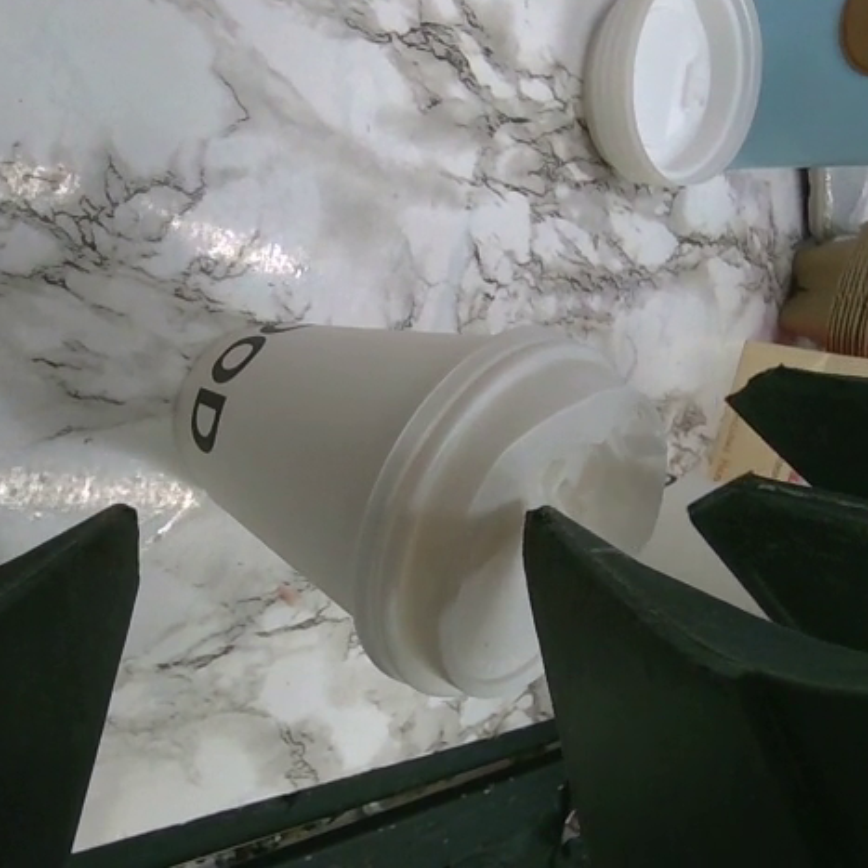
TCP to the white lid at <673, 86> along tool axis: 258 mm
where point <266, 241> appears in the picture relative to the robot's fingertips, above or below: above
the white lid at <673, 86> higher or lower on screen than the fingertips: higher
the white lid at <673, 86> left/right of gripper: right
